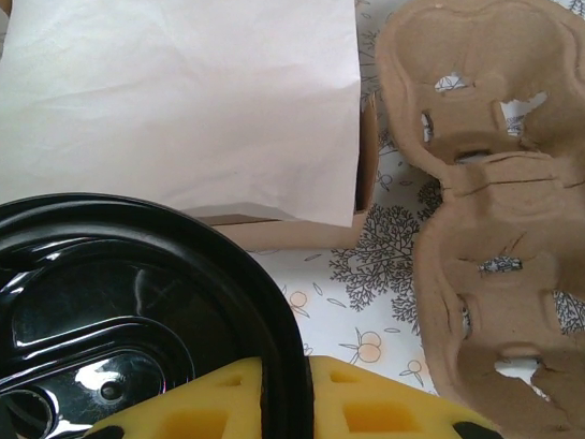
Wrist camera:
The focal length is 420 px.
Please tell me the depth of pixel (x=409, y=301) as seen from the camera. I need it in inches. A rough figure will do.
9 inches.
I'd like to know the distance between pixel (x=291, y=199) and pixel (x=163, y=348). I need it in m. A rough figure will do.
0.08 metres.
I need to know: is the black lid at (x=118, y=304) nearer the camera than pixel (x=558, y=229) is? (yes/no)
Yes.
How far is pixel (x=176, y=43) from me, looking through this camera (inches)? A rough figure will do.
9 inches.
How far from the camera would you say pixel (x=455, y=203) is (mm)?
187 millimetres.
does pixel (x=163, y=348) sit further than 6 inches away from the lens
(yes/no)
No.
